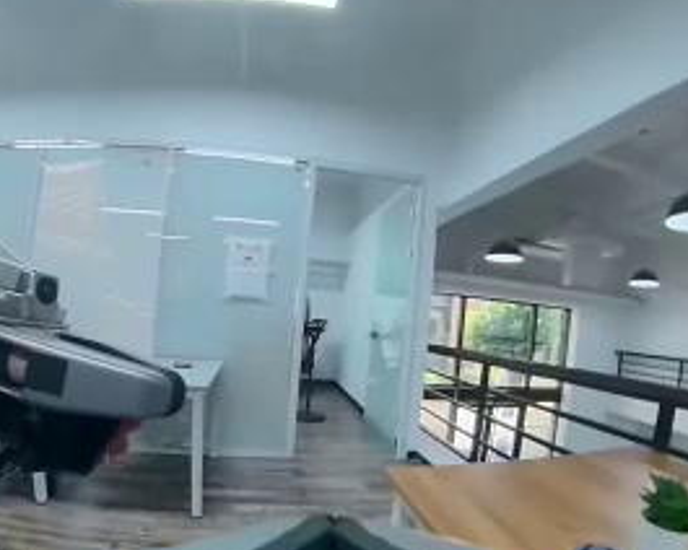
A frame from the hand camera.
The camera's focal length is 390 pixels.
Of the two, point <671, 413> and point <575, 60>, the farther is point <575, 60>.
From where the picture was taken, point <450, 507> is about 2.4 ft away.
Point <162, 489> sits 6.9 ft from the camera.
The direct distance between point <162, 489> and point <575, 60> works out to 11.4 ft.
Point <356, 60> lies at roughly 10.9 ft from the camera.
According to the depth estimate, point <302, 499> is 7.2 ft from the camera.
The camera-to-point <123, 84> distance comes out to 9.5 ft.
